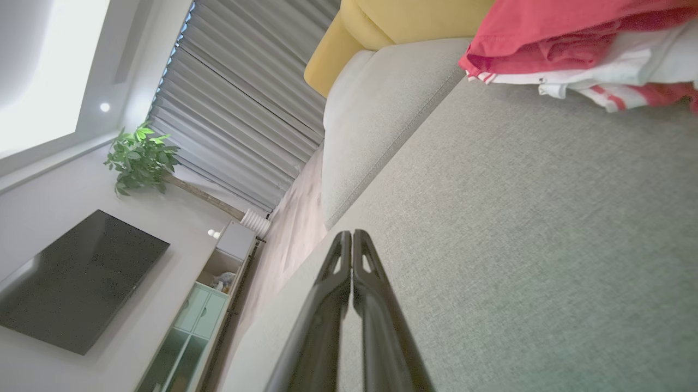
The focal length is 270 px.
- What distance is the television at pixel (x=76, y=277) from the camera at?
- 1.966 m.
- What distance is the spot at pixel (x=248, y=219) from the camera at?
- 3.419 m.
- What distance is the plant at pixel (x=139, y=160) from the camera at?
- 2.814 m.
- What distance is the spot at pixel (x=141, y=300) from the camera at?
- 2.243 m.
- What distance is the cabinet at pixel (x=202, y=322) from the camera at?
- 2.102 m.
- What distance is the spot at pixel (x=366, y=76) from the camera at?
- 1.132 m.
